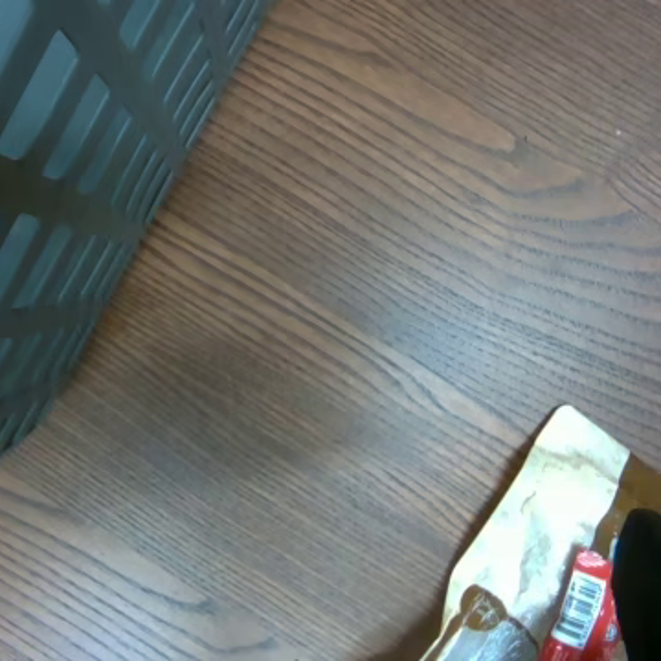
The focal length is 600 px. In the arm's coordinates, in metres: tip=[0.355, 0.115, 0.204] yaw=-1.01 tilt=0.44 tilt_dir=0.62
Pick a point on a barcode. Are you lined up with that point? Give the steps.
Barcode: pixel (582, 586)
Going straight down, the gripper lands at: (295, 391)
Offset right in the image ~ 0.138 m
Offset up in the image ~ -0.089 m
Image right, in the arm's axes = (cos(yaw), sin(yaw)) = (cos(-1.01), sin(-1.01)) = (0.532, -0.847)
Image up, in the arm's axes = (-sin(yaw), cos(yaw)) = (0.847, 0.532)
Move = offset right * image right + offset up * image up = 0.138 * (0.532, -0.847) + (-0.089) * (0.847, 0.532) = (-0.002, -0.164) m
Target = tip + move = (0.355, 0.115) + (-0.002, -0.164) = (0.353, -0.049) m
Distance to move = sqrt((-0.002)**2 + (-0.164)**2) = 0.164 m
Lined up (within 0.02 m)? 0.164 >= 0.02, so no
